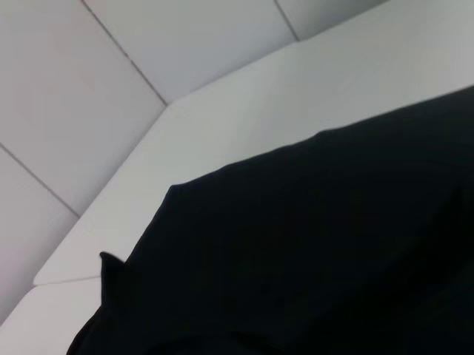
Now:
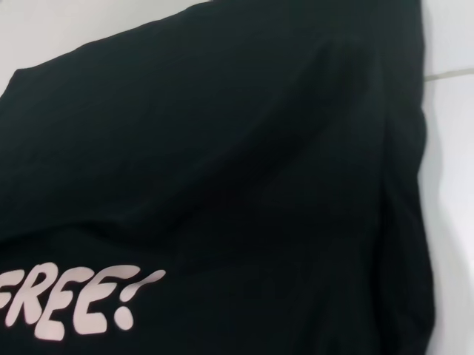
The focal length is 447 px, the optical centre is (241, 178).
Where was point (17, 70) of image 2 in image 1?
[171, 186]
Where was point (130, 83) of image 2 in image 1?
[268, 203]
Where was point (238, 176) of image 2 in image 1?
[380, 299]
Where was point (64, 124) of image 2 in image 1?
[212, 239]
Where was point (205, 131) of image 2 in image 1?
[342, 251]
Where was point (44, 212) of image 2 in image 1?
[199, 322]
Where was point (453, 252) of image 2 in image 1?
out of view
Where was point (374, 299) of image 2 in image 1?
out of view
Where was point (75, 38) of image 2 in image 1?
[216, 160]
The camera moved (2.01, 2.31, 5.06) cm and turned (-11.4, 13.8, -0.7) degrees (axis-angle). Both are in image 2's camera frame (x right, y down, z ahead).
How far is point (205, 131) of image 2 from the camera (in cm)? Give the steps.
Same point in image 1: (342, 251)
Lens distortion: small
Corrected for the turn = (342, 251) rotated by (11.4, -13.8, 0.7) degrees = (231, 161)
Shift in y = 161 − 131 = 30 px
Pixels from centre = 161 − 178 = -17 px
Depth = (focal length × move down − pixels from centre × move ahead) / shift = (447 × 2.31 − (-17) × 5.06) / 30 = (1032.57 − (-86.02)) / 30 = 1118.59 / 30 = 37.3 cm
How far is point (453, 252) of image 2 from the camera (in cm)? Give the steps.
Same point in image 1: out of view, so can't triangulate
Depth by eye ≈ 23.0 cm
